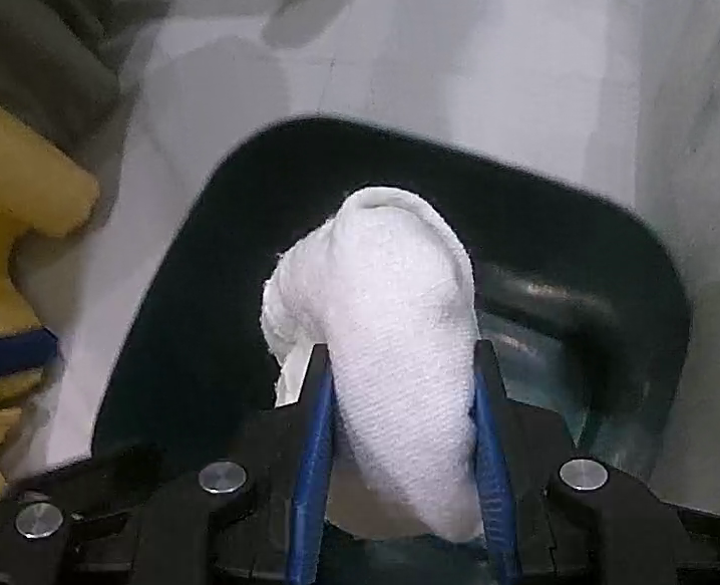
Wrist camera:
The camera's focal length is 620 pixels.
1. Is the point at 270,432 nearer to the point the photo was taken from than the point at 686,46?
1) Yes
2) No
1) Yes
2. is the point at 236,392 closer than 20 cm to the camera
1) Yes
2) No
2) No
3. Say whether the point at 282,222 sits closer to the lens than the point at 481,116 does.
1) Yes
2) No
1) Yes
4. Kindly provide the distance between the point at 282,222 and the point at 85,319.
1) 83.3 cm
2) 42.1 cm
2) 42.1 cm
5. distance camera the point at 176,127
1) 66.0 cm
2) 44.2 cm
1) 66.0 cm
6. Is the point at 85,319 at less than 50 cm from the camera?
1) No
2) Yes
1) No
7. Using depth, how far is the point at 686,46 from the point at 270,432?
1) 92.5 cm
2) 10.8 cm
3) 45.3 cm
4) 22.1 cm
4) 22.1 cm
